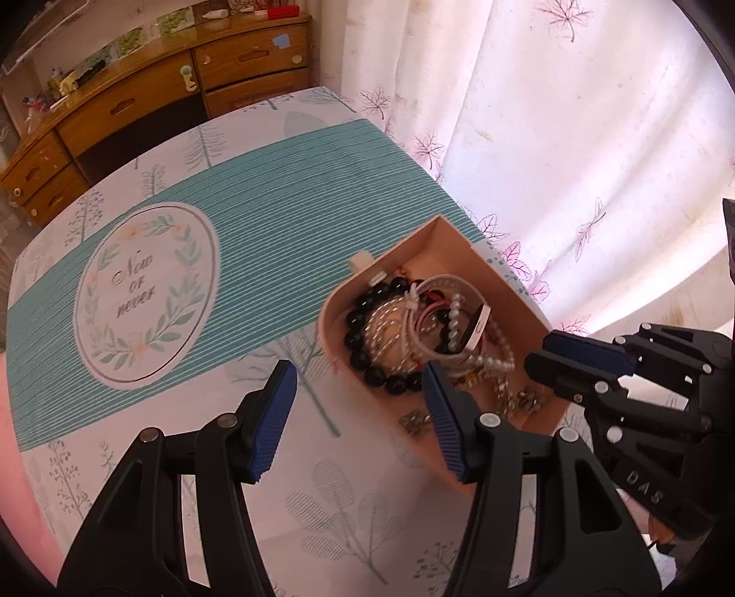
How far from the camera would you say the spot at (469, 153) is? approximately 32.6 cm
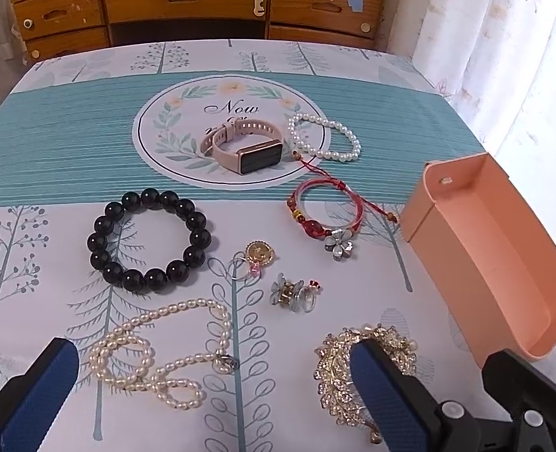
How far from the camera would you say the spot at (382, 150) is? approximately 33.2 cm
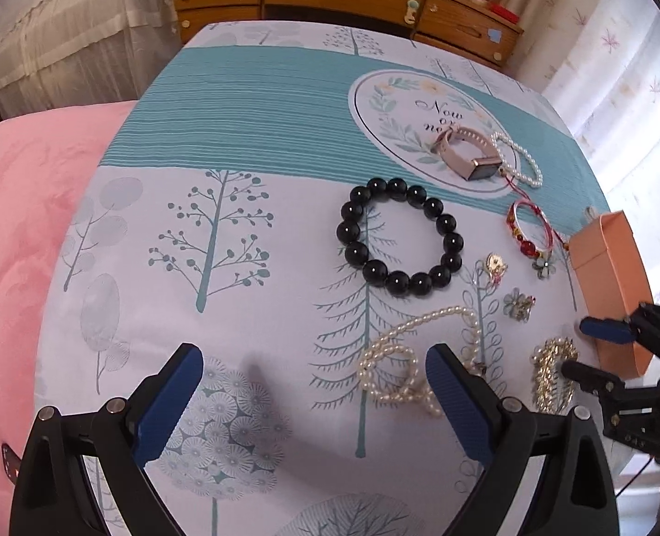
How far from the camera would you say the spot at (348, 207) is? approximately 18.0 cm
